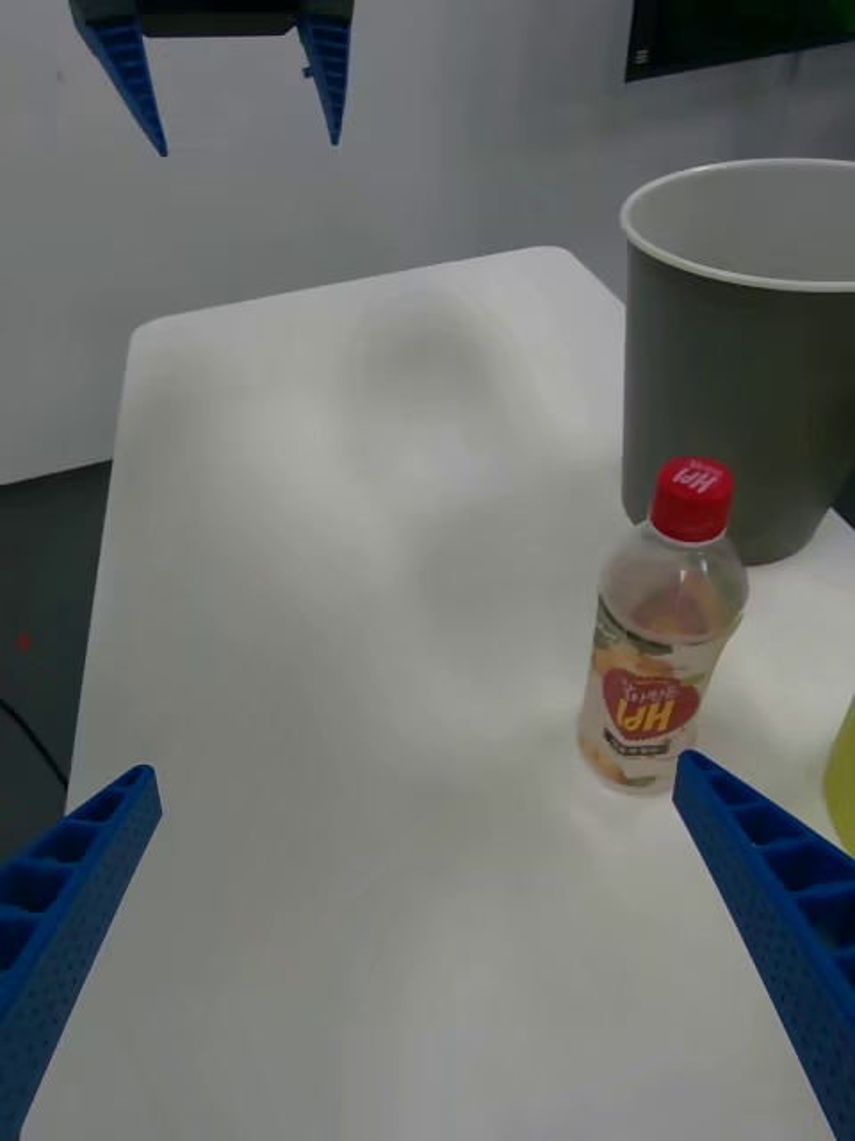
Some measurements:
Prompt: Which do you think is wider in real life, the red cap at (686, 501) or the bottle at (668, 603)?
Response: The bottle

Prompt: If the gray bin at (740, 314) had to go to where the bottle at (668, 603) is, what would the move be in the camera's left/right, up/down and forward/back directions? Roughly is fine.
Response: Left by 7cm, down by 16cm and back by 8cm

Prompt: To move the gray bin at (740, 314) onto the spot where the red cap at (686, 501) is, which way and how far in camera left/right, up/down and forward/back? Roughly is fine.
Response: Left by 7cm, down by 11cm and back by 11cm

